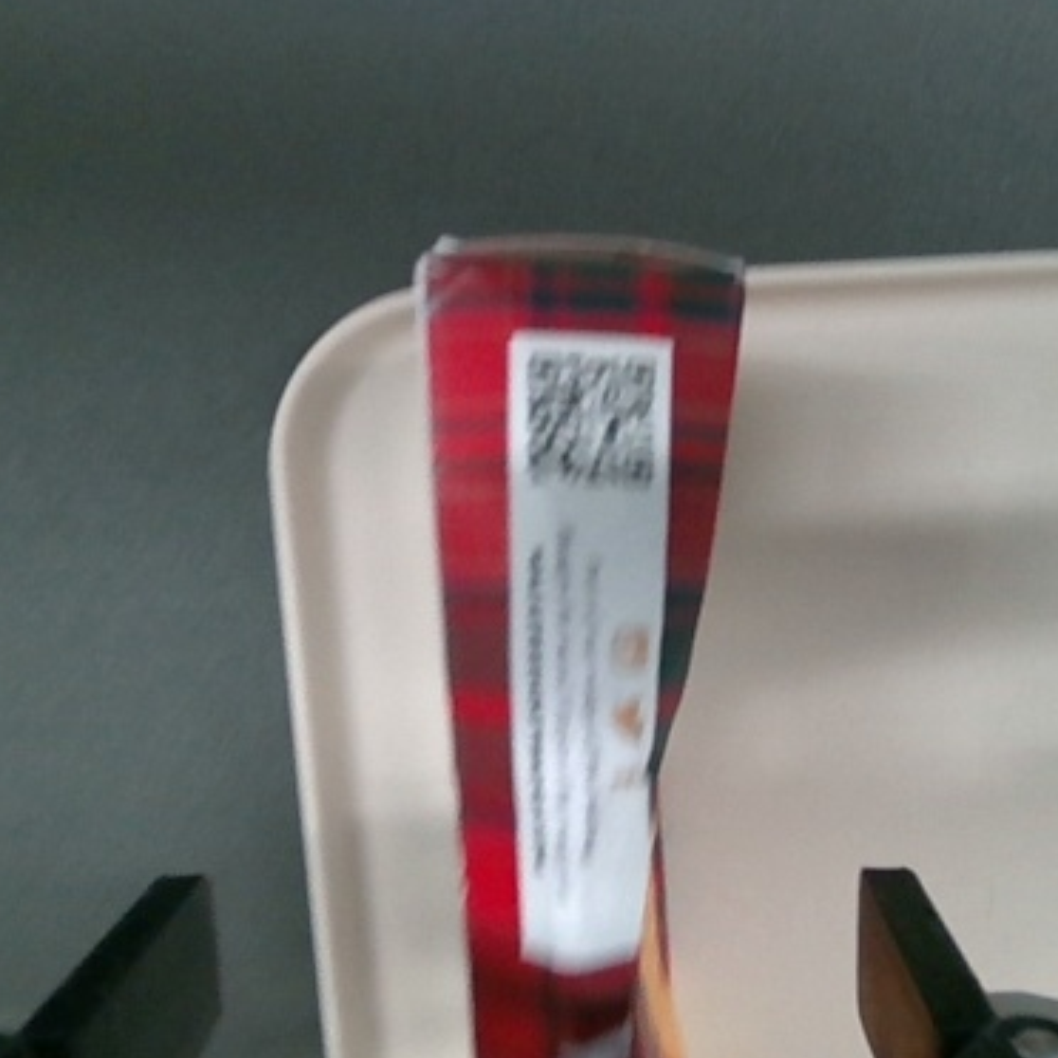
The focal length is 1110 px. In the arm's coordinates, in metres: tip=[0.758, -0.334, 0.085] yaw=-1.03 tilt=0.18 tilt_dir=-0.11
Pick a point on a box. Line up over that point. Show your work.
Box: pixel (578, 686)
Going straight down, the gripper lands at: (529, 880)
Offset right in the image ~ 0.005 m
Offset up in the image ~ 0.034 m
Image right, in the arm's axes = (cos(yaw), sin(yaw)) = (cos(-1.03), sin(-1.03)) = (0.515, -0.857)
Image up, in the arm's axes = (-sin(yaw), cos(yaw)) = (0.857, 0.515)
Move = offset right * image right + offset up * image up = 0.005 * (0.515, -0.857) + 0.034 * (0.857, 0.515) = (0.032, 0.013) m
New position = tip + move = (0.758, -0.334) + (0.032, 0.013) = (0.790, -0.321) m
Length of the move = sqrt(0.032**2 + 0.013**2) = 0.035 m
Lined up before moving (within 0.02 m)? 0.035 >= 0.02, so no
